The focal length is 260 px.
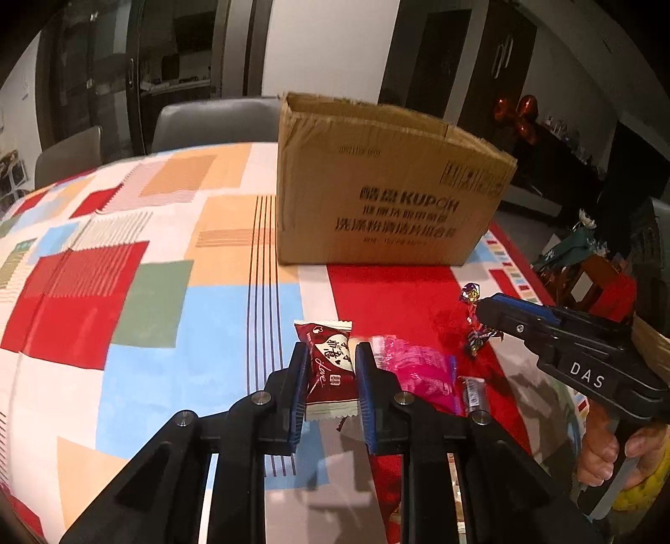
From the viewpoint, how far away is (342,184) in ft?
0.646

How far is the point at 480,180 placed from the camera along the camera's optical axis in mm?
203

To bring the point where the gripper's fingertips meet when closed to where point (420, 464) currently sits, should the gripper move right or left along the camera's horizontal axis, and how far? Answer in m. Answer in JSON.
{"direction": "right", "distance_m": 0.023}

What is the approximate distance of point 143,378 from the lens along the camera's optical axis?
156mm

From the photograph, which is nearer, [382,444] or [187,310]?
[382,444]

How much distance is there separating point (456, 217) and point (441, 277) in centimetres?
7.9

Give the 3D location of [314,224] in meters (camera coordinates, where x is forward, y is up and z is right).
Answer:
(0.225, 0.053, -0.016)

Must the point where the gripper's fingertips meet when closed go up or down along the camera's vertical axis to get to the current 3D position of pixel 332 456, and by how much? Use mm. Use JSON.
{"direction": "down", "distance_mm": 83}

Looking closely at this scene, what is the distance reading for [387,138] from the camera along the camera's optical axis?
169 mm

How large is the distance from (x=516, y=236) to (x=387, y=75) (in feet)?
8.996

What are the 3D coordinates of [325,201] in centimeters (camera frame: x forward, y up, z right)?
(20.8, 6.9, -0.5)

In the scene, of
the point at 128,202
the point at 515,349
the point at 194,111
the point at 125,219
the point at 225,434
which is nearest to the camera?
the point at 225,434

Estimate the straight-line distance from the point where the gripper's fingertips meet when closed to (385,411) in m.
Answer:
0.059

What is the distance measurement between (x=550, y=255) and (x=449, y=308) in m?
0.451

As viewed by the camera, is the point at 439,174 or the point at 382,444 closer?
the point at 382,444

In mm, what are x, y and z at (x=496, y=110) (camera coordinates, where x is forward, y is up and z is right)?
(1650, 1659, 1562)

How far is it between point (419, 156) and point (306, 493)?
26.3cm

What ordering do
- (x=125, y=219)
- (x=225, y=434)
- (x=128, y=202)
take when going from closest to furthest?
1. (x=225, y=434)
2. (x=125, y=219)
3. (x=128, y=202)

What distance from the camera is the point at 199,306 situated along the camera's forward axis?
214mm

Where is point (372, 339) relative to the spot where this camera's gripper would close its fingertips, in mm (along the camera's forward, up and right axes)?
(87, -12, 35)

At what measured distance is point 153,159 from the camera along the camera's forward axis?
43.4cm

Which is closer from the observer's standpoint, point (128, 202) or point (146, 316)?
point (146, 316)

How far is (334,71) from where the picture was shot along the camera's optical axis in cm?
94.0

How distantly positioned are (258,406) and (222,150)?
0.561 m

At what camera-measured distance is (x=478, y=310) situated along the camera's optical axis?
0.521 feet

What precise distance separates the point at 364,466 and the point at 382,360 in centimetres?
8.3

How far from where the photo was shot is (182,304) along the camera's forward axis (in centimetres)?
21.1
